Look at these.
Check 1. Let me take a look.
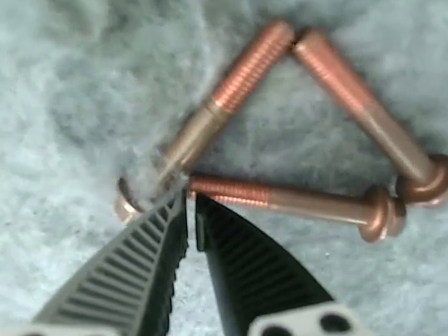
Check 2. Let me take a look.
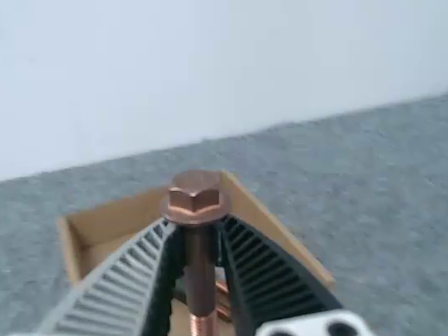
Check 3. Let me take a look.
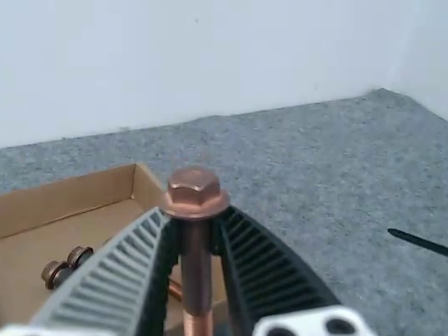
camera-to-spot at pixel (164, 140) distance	475mm
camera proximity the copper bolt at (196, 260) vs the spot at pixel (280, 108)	the copper bolt at (196, 260)
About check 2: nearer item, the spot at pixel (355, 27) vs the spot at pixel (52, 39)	the spot at pixel (52, 39)
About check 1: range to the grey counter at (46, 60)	103mm
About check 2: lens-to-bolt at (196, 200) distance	107mm
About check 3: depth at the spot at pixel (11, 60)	373mm
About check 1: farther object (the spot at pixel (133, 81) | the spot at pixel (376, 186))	the spot at pixel (376, 186)
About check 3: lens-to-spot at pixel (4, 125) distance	404mm
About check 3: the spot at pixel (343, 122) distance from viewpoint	583mm
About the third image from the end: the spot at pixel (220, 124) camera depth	113mm
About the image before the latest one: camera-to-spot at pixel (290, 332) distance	71mm
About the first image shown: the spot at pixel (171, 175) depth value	122mm
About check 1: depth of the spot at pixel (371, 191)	133mm
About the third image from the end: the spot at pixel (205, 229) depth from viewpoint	114mm
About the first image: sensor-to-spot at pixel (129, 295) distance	86mm
